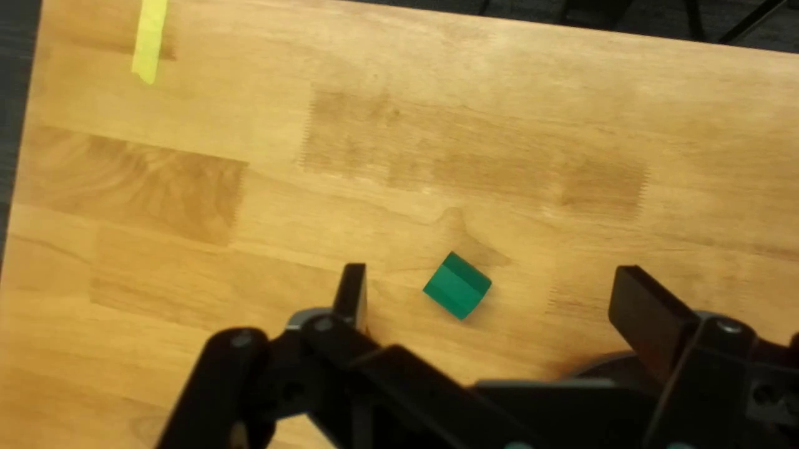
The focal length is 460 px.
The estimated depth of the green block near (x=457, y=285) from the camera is 33.1 centimetres.
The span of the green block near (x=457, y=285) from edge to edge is 3.9 centimetres.
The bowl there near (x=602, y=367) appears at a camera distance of 34.2 centimetres.
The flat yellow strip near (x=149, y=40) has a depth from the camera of 41.0 centimetres.
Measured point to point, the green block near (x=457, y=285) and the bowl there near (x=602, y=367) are 12.7 centimetres apart.
